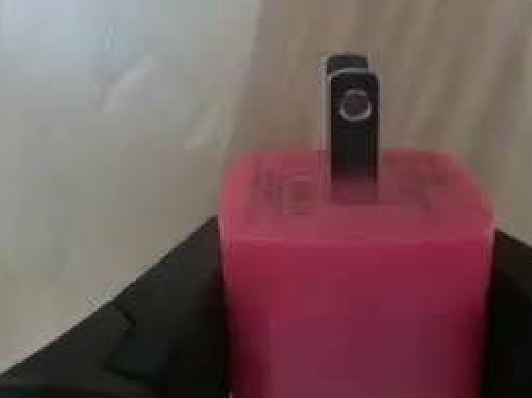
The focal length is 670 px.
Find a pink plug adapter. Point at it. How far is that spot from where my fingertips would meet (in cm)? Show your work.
Where the fingertips would meet: at (349, 248), depth: about 11.0 cm
Pink plug adapter: at (354, 220), depth: about 8.3 cm
Forward = object depth - fingertip depth = 8.3 - 11.0 = -2.7 cm
Right of the fingertips: about -0.2 cm
Down from the fingertips: about -0.8 cm
Total distance = sqrt(forward^2 + right^2 + down^2) = sqrt((-2.7)^2 + (-0.2)^2 + (-0.8)^2) = 2.8 cm
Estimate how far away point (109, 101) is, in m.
0.122
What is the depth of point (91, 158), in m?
0.123
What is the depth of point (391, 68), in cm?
12.4
